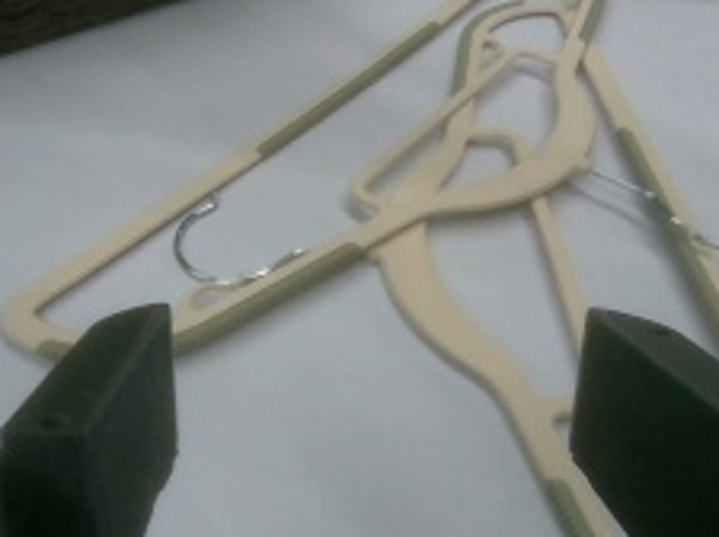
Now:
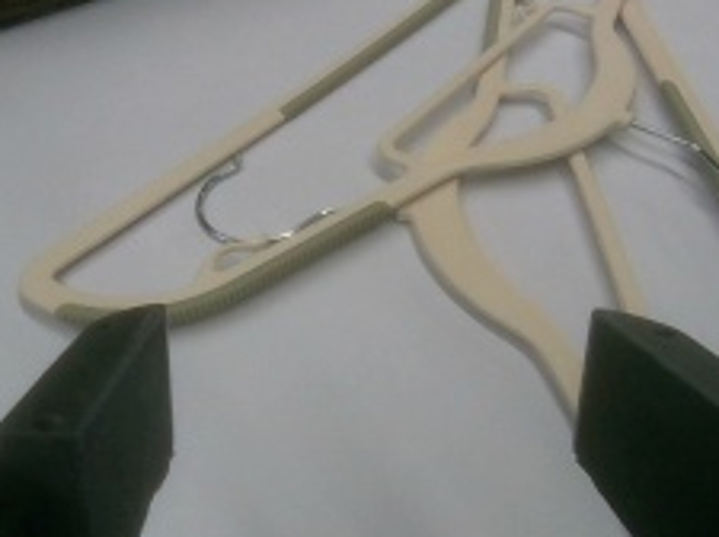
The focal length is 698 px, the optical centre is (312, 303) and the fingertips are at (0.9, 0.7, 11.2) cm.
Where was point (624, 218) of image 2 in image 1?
[582, 262]
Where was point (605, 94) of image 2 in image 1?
[566, 139]
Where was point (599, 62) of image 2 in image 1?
[561, 108]
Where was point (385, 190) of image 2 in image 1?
[356, 231]
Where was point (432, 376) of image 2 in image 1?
[399, 414]
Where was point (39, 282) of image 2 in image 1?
[21, 317]
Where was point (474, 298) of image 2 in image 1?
[440, 339]
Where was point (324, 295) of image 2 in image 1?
[297, 334]
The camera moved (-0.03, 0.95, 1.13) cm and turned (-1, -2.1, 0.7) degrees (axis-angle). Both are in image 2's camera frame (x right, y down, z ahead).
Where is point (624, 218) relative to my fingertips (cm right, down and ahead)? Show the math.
Same point in image 1: (582, 262)
Lens distortion: small
Without the rotation = (582, 262) rotated by (1, 2.1, -0.7) degrees = (612, 246)
Parallax in y = 246 - 218 = 28 px
Pixels from centre = 246 - 303 = -57 px
Depth = (focal length × move down - pixels from centre × move ahead) / parallax = (698 × 0.95 - (-57) × 1.13) / 28 = (663.1 - (-64.41)) / 28 = 727.51 / 28 = 26.0 cm
Right of the camera = (x - centre x) × depth / focal length = (624 - 312) × 26.0 / 698 = 11.6 cm
Down from the camera = (y - centre y) × depth / focal length = (218 - 303) × 26.0 / 698 = -3.2 cm
From the fingertips = (right, down, depth) - fingertips = (11.6, -3.2, 26.0) - (0.9, 0.7, 11.2) = (10.7, -3.9, 14.8) cm
Would the fingertips close on that exact spot? no
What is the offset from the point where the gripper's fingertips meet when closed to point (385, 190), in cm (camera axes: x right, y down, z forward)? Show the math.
Same point in image 1: (356, 231)
Lens distortion: small
Without the rotation = (356, 231) rotated by (1, 2.1, -0.7) degrees = (381, 218)
Parallax in y = 218 - 190 = 28 px
Pixels from centre = 218 - 303 = -85 px
Depth = (focal length × move down - pixels from centre × move ahead) / parallax = (698 × 0.95 - (-85) × 1.13) / 28 = (663.1 - (-96.05)) / 28 = 759.15 / 28 = 27.1 cm
Right of the camera = (x - centre x) × depth / focal length = (385 - 312) × 27.1 / 698 = 2.8 cm
Down from the camera = (y - centre y) × depth / focal length = (190 - 303) × 27.1 / 698 = -4.4 cm
From the fingertips = (right, down, depth) - fingertips = (2.8, -4.4, 27.1) - (0.9, 0.7, 11.2) = (1.9, -5.1, 15.9) cm
Would the fingertips close on that exact spot? no
